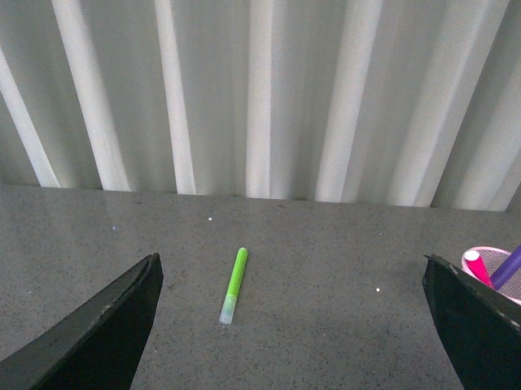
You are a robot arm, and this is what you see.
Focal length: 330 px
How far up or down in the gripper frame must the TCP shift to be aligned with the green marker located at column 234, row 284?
Down: 26.4 centimeters.
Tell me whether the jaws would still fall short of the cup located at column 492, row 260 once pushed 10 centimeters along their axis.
Yes.
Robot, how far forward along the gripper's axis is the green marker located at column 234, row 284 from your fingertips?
Roughly 26.0 centimeters.
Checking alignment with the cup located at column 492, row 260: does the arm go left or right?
Right.
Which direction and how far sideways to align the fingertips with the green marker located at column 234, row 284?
Left: 4.6 centimeters.
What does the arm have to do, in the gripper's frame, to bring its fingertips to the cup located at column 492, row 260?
Right: 29.0 centimeters, then down: 20.5 centimeters, then forward: 24.1 centimeters.
